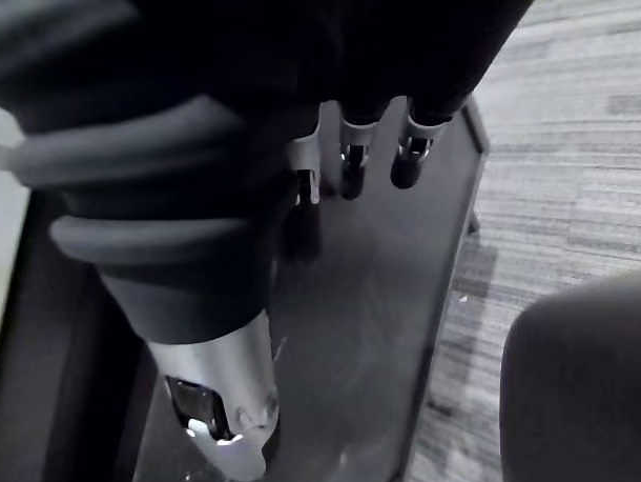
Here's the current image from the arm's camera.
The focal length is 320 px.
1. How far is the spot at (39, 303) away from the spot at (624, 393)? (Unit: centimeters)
Estimated: 22.2 cm.
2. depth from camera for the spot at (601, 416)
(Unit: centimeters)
Estimated at 14.8 cm.
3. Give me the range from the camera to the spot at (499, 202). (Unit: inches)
24.9 in from the camera.
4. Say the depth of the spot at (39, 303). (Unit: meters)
Its depth is about 0.078 m.
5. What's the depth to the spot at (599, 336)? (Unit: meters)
Maybe 0.162 m.
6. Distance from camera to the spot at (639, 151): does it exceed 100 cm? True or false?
false
